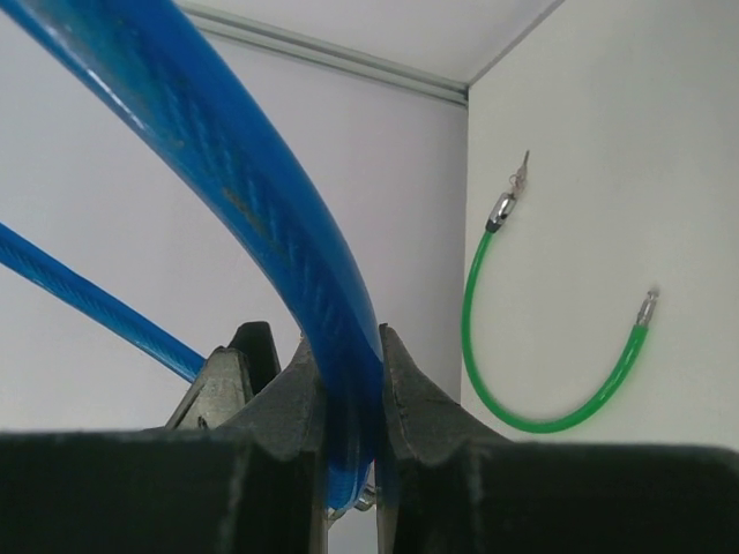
Input: how far away is pixel (x=251, y=84) from the camera in this shot
Use cm. Round it. Say it as you would aloud.
Output: seventy-six centimetres
Input: What is the distance between the camera and pixel (x=446, y=172) (cm)? Round it. Say it as you would aloud.
Output: eighty-six centimetres
Input: Which is farther away in this picture, pixel (x=628, y=441) or pixel (x=45, y=407)?
Output: pixel (x=45, y=407)
Input: please estimate depth for pixel (x=143, y=309)
Use cm. Round it. Say it as you would aloud.
Output: sixty-six centimetres
Input: Quick sanity check: pixel (x=330, y=122) more than 100 centimetres out from the camera? (yes/no)
Output: no
Input: Roughly how far is pixel (x=446, y=172) from pixel (x=45, y=407) in the actual scene (cm)? Round it. Say it as you would aloud.
Output: sixty-eight centimetres
Input: Is distance camera to pixel (x=450, y=259) smaller than 120 centimetres? (yes/no)
Output: yes
